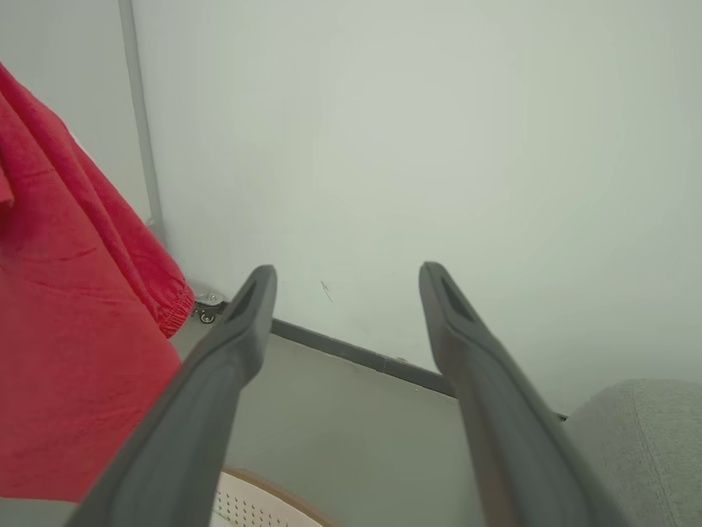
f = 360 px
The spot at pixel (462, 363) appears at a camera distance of 0.08 metres.
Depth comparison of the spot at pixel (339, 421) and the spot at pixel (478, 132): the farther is the spot at pixel (339, 421).
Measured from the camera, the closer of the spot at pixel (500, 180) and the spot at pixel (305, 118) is the spot at pixel (500, 180).
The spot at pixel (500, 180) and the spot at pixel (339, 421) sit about 0.54 metres from each other.
